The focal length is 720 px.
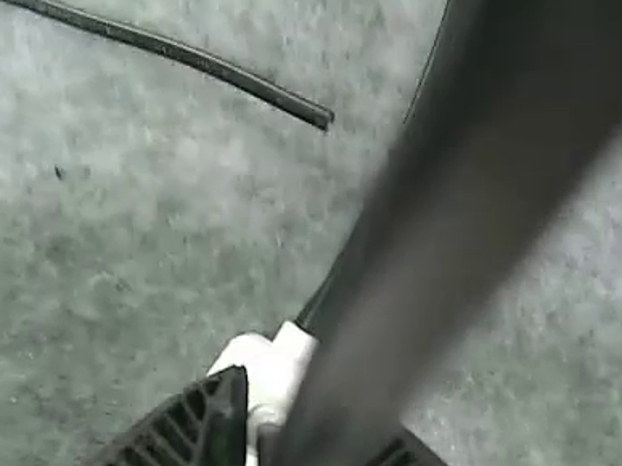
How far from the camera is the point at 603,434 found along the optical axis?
18.0cm

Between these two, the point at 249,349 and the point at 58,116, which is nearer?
the point at 249,349

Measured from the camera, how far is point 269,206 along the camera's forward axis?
200 millimetres

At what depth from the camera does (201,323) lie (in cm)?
19.6

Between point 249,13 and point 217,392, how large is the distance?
0.13 metres

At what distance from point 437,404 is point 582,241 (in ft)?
0.19

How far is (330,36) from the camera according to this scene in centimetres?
20.6

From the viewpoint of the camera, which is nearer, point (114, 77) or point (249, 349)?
point (249, 349)

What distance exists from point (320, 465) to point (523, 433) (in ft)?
0.30

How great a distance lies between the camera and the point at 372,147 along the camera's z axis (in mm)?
199

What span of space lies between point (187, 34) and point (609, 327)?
0.460ft

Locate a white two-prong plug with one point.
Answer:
(253, 383)

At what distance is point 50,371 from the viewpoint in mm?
198

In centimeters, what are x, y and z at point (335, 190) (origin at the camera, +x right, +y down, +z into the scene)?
(0.7, -1.2, 19.8)

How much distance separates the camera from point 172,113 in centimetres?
20.7

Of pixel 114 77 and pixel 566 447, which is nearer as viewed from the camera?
pixel 566 447

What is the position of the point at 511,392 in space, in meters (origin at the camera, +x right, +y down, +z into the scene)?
(0.052, 0.041, 0.184)

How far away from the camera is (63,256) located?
20.3 centimetres
